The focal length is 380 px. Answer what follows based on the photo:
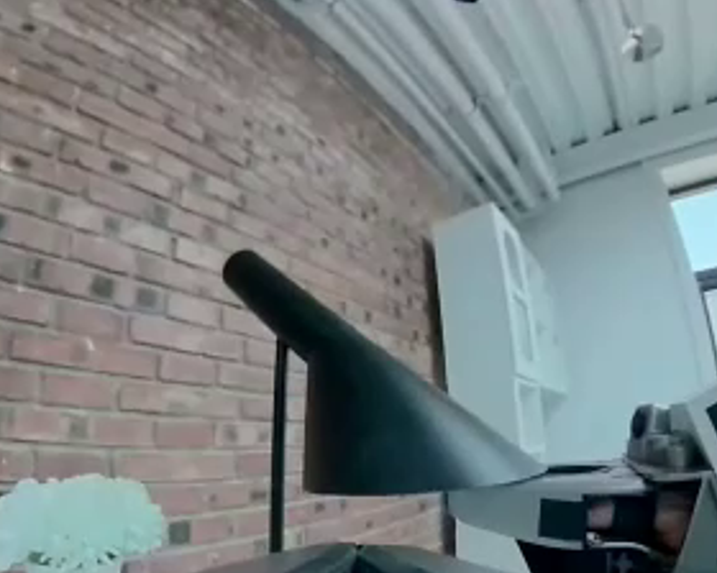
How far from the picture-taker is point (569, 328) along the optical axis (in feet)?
7.09

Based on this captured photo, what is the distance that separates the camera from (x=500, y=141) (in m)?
2.14

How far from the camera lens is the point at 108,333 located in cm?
56.8

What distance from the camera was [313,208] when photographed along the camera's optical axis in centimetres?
110.0

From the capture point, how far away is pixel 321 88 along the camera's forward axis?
1330 millimetres

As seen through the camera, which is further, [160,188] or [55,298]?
[160,188]

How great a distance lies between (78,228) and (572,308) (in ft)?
7.91

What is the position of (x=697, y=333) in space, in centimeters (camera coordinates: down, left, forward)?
(18.7, -186.8, 173.4)

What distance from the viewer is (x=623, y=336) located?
1.97 metres

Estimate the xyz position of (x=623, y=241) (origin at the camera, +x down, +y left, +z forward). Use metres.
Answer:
(-0.322, -1.611, 2.138)

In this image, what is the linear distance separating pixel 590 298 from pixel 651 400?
695mm

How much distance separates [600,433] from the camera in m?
1.85

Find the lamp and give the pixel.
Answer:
(385, 423)

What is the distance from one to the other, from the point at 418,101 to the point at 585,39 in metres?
1.00

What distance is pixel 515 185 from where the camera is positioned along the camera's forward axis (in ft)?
7.43

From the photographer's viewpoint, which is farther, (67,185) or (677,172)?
(677,172)

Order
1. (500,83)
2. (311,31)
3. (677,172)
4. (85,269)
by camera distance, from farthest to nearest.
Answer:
(677,172) → (500,83) → (311,31) → (85,269)

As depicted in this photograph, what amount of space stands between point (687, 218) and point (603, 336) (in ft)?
3.56
